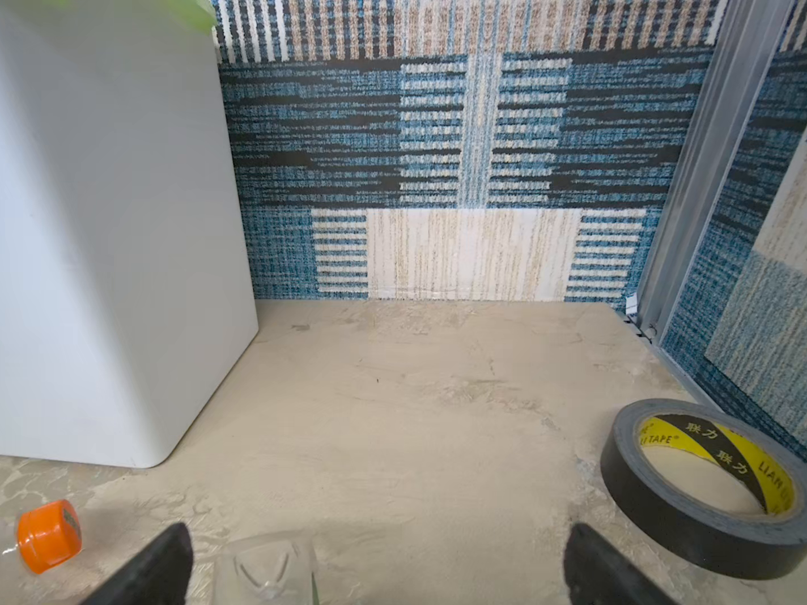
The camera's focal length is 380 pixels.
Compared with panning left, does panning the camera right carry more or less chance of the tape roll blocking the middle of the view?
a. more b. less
a.
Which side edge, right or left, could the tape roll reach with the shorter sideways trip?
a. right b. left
a.
